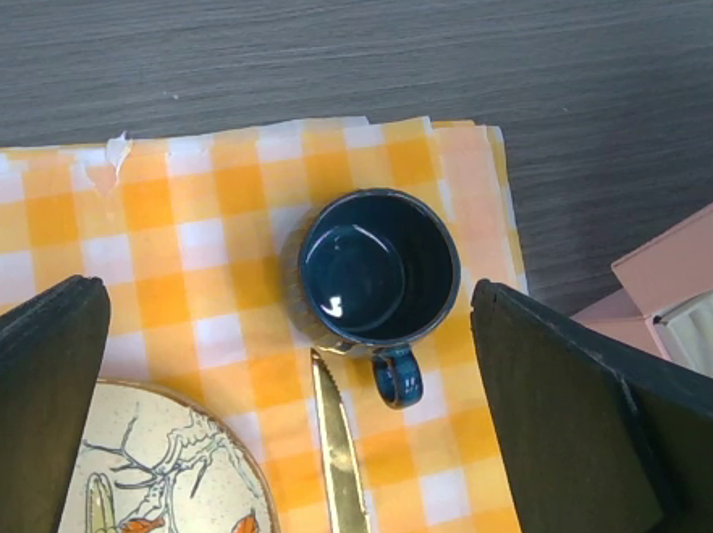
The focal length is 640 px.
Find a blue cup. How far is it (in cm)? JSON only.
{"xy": [377, 260], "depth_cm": 34.9}
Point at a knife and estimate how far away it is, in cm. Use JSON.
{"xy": [350, 519], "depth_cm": 32.1}
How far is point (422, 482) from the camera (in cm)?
33.1
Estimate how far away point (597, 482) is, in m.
0.089
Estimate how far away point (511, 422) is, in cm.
12.3
